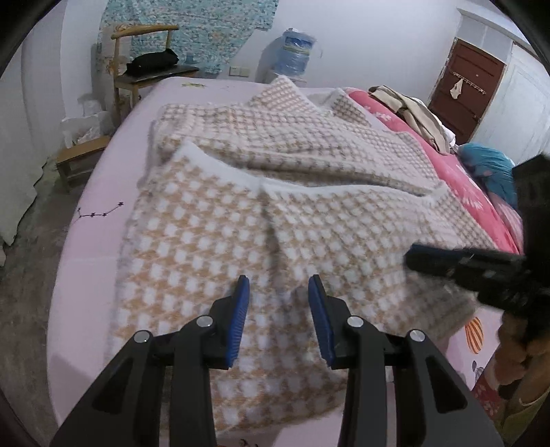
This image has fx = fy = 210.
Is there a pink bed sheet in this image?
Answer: yes
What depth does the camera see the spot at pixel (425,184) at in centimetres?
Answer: about 24 centimeters
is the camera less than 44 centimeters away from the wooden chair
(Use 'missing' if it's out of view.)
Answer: no
